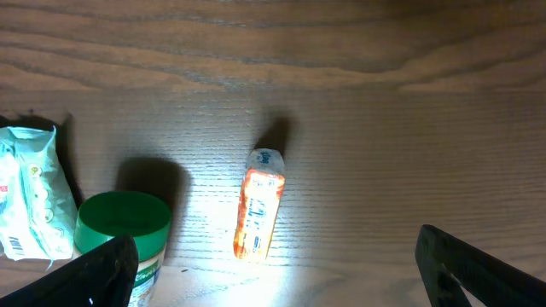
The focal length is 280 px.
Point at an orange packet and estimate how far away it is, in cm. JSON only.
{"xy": [262, 188], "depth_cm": 18.6}
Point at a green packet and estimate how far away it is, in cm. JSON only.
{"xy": [37, 199], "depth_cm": 21.7}
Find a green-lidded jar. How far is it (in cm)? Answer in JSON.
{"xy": [116, 213], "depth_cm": 20.8}
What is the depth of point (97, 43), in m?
0.212
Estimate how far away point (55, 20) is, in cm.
20.8
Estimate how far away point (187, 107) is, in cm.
22.6
